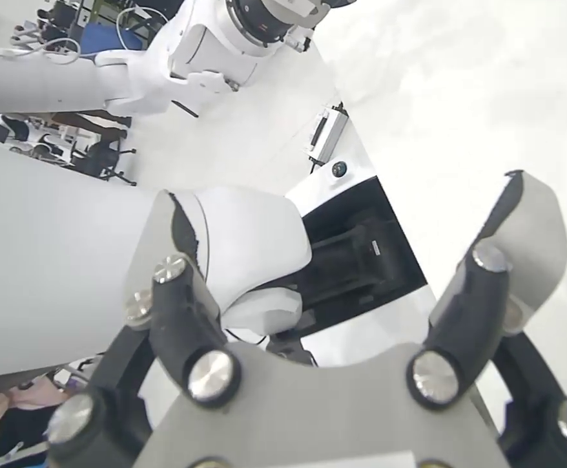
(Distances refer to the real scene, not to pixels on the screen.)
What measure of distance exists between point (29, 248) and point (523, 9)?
20.69 inches

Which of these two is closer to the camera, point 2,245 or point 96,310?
point 2,245

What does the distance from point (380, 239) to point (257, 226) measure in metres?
0.431

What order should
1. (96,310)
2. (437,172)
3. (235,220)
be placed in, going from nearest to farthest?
(437,172) → (96,310) → (235,220)

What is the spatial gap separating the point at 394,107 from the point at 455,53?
3.46 inches

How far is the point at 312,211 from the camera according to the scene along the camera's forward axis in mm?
873

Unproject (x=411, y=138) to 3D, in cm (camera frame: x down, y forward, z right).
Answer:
(-10.9, 30.0, 15.0)

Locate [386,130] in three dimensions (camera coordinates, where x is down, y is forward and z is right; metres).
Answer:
(-0.127, 0.326, 0.130)

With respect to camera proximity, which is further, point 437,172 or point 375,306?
point 375,306

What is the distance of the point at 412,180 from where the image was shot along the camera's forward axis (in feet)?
0.978

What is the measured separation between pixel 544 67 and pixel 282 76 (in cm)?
175.4

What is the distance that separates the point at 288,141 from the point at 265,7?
146.5cm

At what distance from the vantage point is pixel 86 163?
460.3cm

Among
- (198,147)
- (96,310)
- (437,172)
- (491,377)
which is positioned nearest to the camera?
(491,377)

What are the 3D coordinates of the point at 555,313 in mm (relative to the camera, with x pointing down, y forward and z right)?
(61, 204, 209)

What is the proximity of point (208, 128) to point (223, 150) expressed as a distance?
0.405 meters

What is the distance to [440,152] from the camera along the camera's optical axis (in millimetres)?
274

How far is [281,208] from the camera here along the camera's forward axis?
0.537m

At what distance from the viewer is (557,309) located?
0.203 metres

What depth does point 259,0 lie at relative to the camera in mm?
232

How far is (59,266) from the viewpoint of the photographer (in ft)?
1.095

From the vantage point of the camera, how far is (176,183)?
3.045 meters

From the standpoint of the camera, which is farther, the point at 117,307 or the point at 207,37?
the point at 117,307
